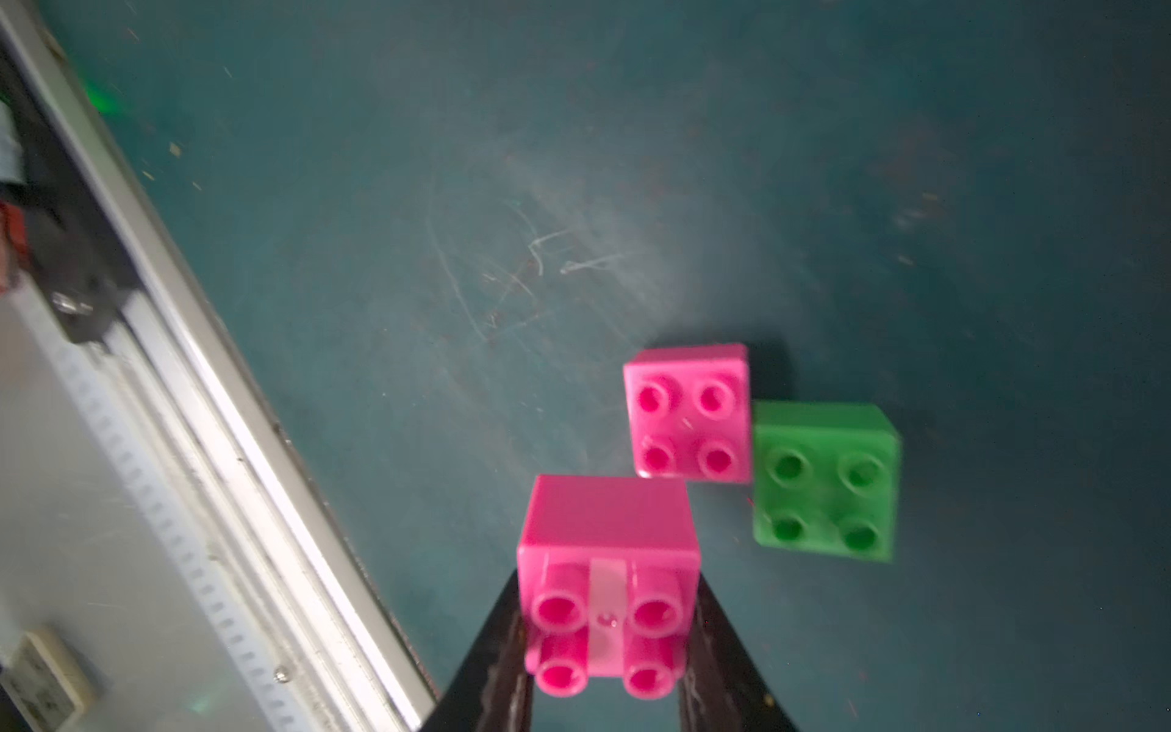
* **the pink square studded plastic brick seen at (607, 552) span across:** 3.2 cm
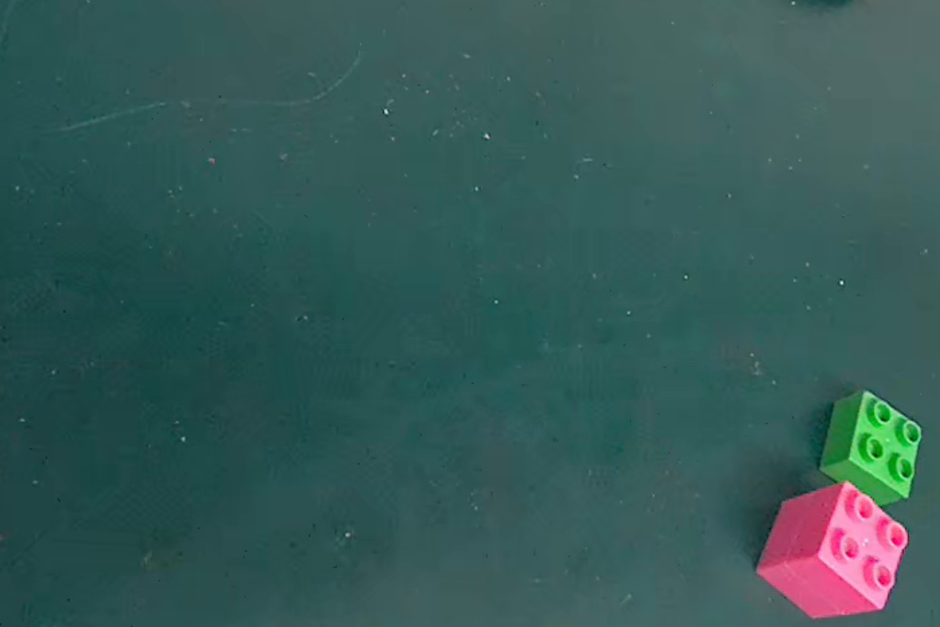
* **the pink brick seen at (831, 548) span across:** 4.6 cm
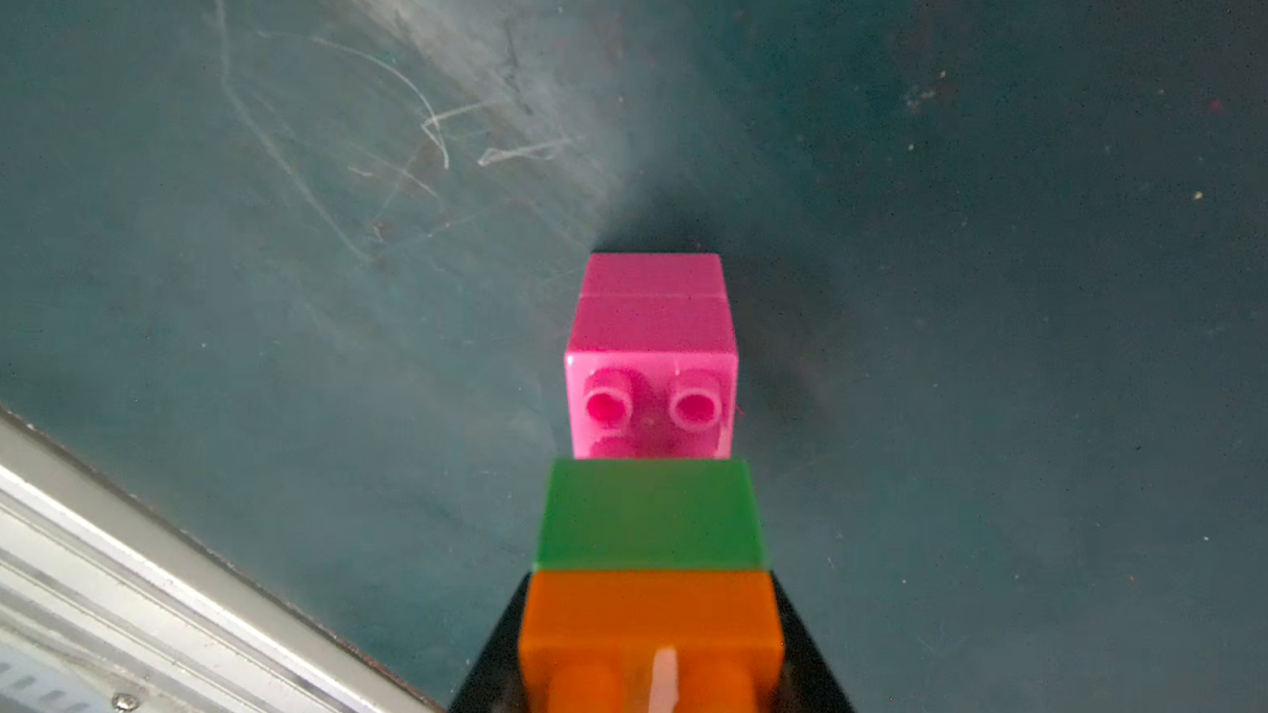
* **the green brick seen at (634, 514) span across:** 1.6 cm
